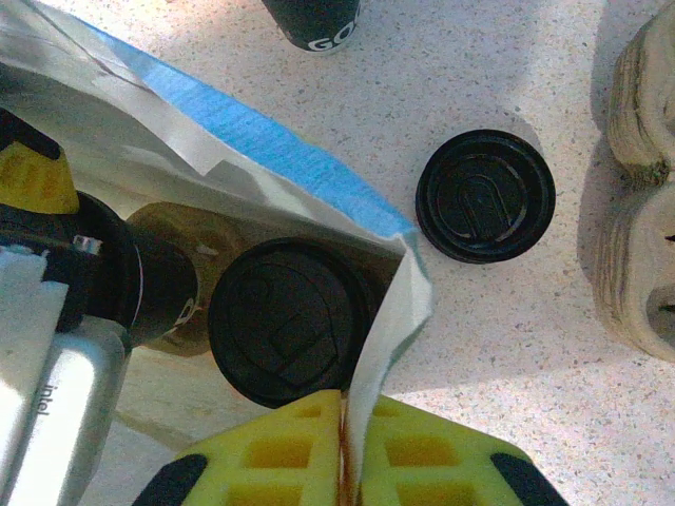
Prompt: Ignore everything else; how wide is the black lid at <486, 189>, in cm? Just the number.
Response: 9.0

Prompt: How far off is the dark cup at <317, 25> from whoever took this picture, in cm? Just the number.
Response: 28.7

